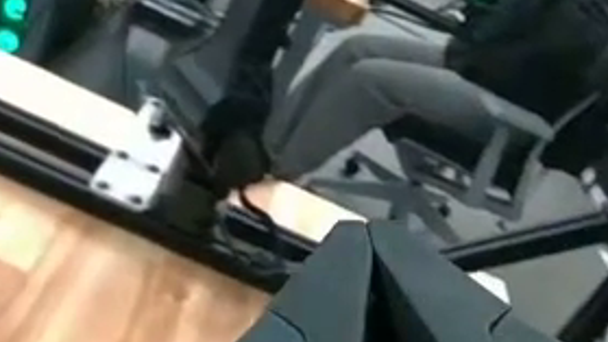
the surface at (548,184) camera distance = 2001 millimetres
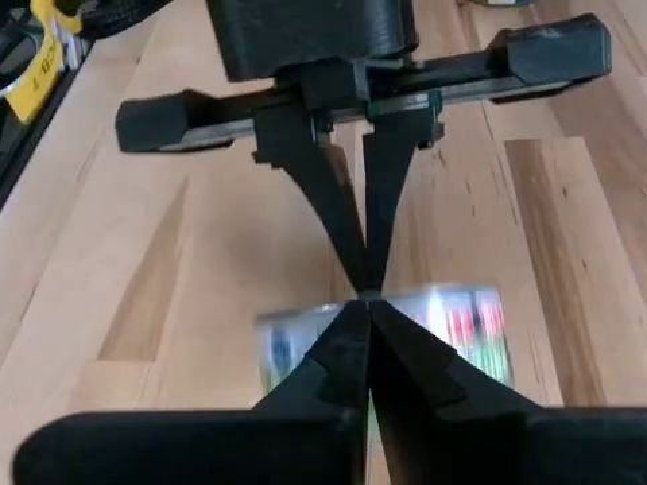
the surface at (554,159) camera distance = 241 millimetres
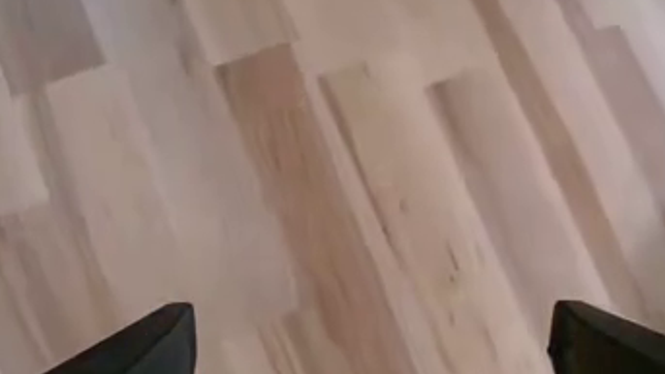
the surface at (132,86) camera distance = 287 millimetres
